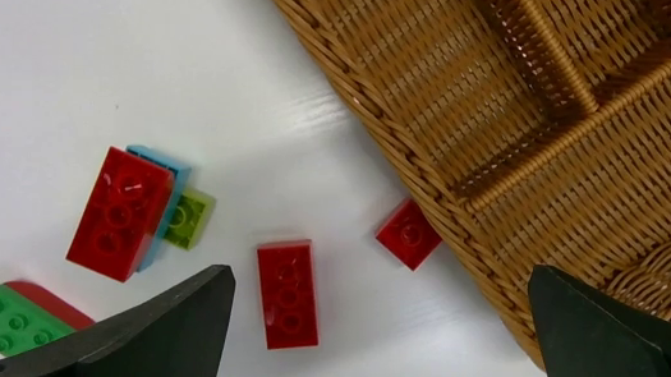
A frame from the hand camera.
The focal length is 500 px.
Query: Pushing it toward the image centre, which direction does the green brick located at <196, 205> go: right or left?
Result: right
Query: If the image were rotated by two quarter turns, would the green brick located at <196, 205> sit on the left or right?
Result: right
